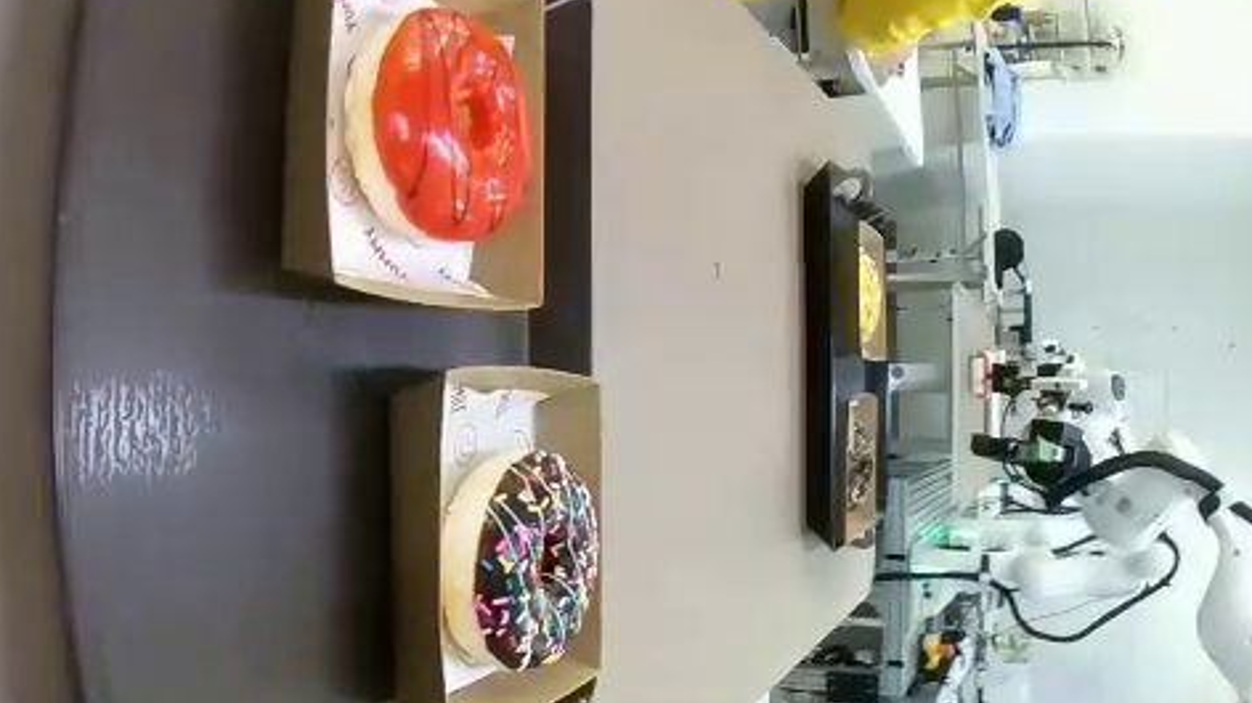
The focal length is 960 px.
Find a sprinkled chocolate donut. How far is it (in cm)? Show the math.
Position in the image: (537, 542)
Edges: (523, 454), (523, 667)
Span in pixels = 667 − 454 = 213 px
Real span ≈ 8.8 cm
Depth = focal length × real span ÷ span in pixels = 960 × 8.8 ÷ 213 = 39.7 cm
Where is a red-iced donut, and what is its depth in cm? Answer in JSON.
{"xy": [436, 115], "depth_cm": 31.9}
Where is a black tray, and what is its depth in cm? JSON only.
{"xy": [218, 428], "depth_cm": 28.3}
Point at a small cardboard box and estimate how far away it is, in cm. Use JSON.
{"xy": [324, 221], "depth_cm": 29.0}
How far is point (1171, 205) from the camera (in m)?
4.244
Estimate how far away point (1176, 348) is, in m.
4.360
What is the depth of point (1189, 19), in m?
3.961
